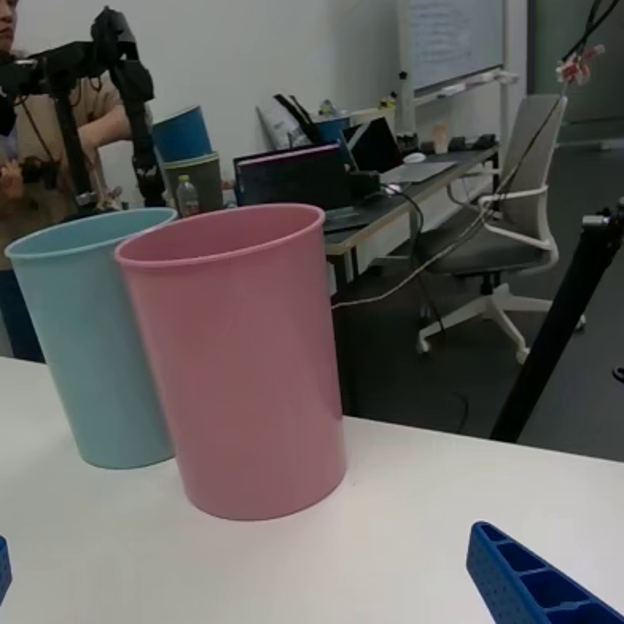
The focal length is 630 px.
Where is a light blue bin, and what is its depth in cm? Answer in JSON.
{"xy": [81, 311], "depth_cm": 53.5}
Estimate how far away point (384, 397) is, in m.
2.21
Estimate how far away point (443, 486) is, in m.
0.49
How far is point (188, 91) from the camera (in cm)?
219.8
